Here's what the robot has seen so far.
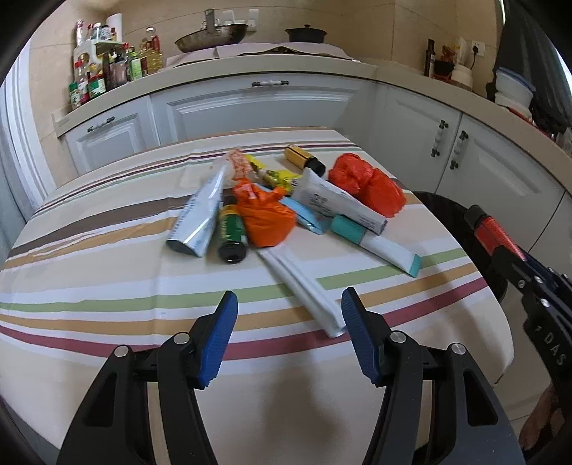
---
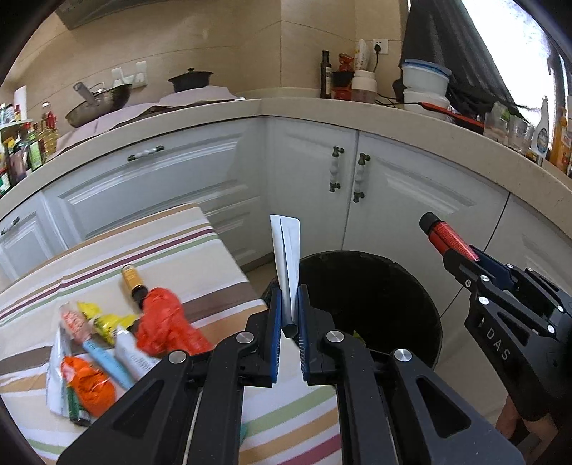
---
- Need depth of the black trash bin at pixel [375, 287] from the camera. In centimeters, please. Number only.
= 37.9
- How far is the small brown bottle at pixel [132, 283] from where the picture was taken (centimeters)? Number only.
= 19.8
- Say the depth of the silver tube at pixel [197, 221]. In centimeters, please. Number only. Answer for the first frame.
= 17.8
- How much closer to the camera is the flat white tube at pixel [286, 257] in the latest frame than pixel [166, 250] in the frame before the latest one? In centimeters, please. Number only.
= 5.5
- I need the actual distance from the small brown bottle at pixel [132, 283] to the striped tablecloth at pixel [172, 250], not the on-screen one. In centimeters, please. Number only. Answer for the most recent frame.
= 8.7
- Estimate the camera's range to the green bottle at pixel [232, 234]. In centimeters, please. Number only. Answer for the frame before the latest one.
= 16.5
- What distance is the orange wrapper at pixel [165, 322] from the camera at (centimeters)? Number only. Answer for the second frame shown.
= 14.1
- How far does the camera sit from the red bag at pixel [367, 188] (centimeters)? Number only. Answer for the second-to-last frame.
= 19.8
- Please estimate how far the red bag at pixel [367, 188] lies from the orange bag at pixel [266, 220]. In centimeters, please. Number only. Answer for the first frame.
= 10.4
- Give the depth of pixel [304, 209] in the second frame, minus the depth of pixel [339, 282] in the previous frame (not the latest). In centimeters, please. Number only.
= 54.7
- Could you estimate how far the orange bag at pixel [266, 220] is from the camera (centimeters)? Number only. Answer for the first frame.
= 17.1
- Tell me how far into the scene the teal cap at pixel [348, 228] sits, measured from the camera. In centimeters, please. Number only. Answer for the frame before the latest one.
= 18.4
